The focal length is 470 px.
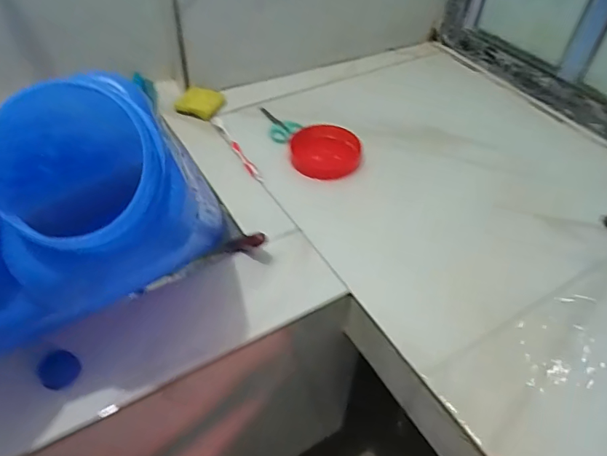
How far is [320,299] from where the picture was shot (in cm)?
59.8

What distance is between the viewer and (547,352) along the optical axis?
56.9cm

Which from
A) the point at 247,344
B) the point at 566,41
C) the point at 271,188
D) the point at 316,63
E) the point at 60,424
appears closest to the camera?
the point at 60,424

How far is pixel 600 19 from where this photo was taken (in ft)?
2.679

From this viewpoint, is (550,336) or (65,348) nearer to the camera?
(65,348)

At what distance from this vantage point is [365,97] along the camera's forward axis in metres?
1.015

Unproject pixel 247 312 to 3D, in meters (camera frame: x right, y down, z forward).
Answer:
(-0.071, 0.106, 0.583)

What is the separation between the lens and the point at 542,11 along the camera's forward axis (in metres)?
0.901

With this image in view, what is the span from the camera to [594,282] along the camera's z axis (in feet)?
2.046

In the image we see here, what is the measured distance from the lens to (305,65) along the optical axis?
3.311ft

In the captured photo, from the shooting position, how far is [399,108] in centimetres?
101.4

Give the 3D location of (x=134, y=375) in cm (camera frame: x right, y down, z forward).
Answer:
(-18.8, 16.4, 51.7)

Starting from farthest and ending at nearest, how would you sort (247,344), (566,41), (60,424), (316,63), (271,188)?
(316,63)
(566,41)
(271,188)
(247,344)
(60,424)

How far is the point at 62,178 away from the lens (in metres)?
0.334

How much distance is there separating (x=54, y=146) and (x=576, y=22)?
914 mm

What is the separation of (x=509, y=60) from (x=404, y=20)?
24.2cm

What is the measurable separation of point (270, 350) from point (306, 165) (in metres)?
0.326

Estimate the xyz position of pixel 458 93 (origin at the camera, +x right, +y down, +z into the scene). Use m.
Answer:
(0.341, -0.295, 1.022)

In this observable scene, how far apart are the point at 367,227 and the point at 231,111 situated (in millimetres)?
372

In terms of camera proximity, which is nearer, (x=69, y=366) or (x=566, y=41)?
(x=69, y=366)

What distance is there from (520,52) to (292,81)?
0.478m

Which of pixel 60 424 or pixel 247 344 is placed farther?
pixel 247 344

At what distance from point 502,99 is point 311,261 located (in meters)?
0.631
